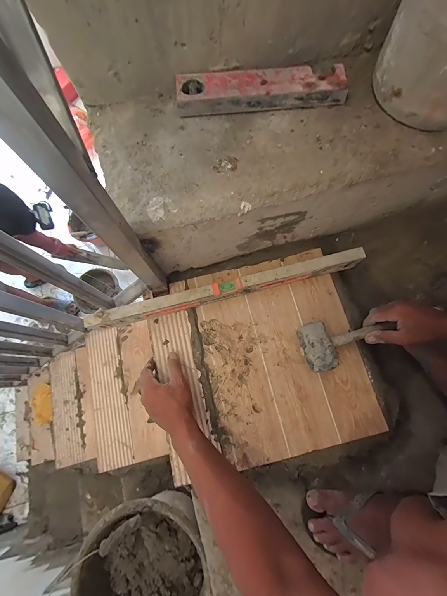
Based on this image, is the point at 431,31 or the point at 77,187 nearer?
the point at 77,187

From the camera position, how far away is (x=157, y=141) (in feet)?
1.366

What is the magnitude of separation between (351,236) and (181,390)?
1.730ft

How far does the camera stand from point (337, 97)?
1.366ft

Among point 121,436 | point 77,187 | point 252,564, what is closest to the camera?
point 77,187

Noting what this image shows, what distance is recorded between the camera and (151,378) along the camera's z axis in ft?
1.551

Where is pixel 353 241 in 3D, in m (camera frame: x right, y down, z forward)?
(0.325, -0.140, 0.625)

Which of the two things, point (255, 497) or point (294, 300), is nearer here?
point (255, 497)

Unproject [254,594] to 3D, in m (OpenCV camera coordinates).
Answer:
(0.034, 0.326, 0.274)

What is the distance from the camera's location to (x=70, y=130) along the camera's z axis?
0.801ft

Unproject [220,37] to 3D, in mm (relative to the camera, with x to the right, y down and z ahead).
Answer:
(-5, -403, 387)

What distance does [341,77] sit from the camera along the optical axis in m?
0.419

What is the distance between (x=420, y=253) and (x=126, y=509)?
90.5 centimetres

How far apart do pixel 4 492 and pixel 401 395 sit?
6.532ft

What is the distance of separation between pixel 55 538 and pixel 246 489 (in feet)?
4.177

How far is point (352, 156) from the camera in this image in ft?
1.316

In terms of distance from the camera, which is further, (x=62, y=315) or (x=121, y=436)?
(x=121, y=436)

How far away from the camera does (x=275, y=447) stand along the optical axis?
478 mm

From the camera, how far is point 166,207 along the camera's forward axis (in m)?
0.379

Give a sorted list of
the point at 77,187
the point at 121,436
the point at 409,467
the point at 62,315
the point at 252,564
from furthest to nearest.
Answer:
the point at 121,436 → the point at 62,315 → the point at 409,467 → the point at 252,564 → the point at 77,187

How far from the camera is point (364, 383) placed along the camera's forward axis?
50.6 centimetres

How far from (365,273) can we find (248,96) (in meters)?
0.450

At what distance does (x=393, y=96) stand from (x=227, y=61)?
0.273m
